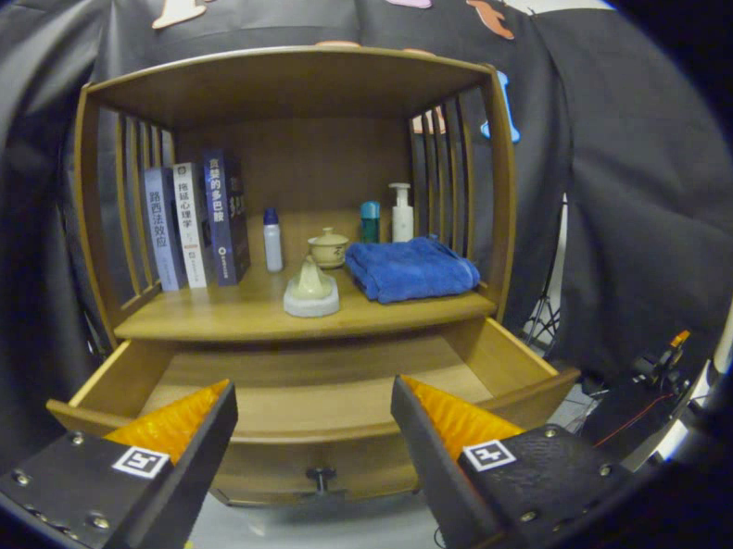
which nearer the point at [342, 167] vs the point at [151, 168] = The point at [151, 168]
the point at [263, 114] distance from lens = 50.2 cm
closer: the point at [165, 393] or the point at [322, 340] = The point at [165, 393]
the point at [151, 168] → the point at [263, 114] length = 25.6 cm
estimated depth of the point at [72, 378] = 44.4 cm
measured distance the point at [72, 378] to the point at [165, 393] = 46.9 cm
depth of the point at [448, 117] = 44.7 cm
